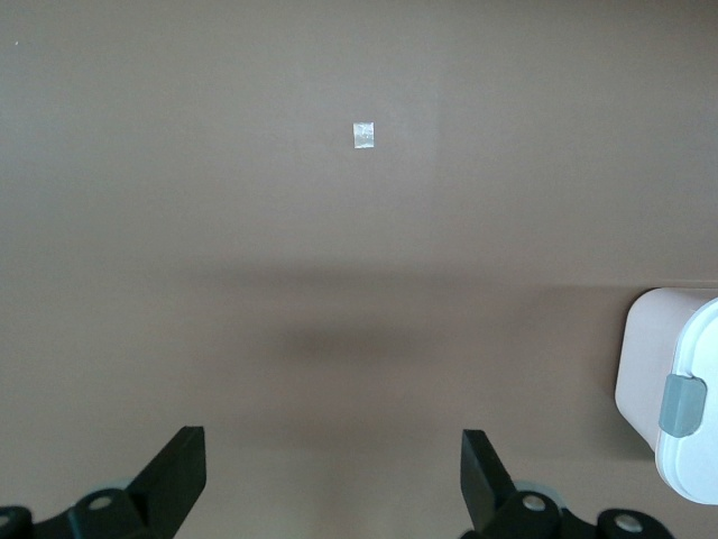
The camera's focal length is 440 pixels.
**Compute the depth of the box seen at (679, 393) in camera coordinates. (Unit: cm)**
44.6

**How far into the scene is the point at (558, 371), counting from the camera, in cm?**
59.9

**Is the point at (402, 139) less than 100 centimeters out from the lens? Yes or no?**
Yes

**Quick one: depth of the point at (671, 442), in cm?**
46.0

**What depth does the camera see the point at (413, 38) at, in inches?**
19.9

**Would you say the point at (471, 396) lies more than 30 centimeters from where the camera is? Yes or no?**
Yes

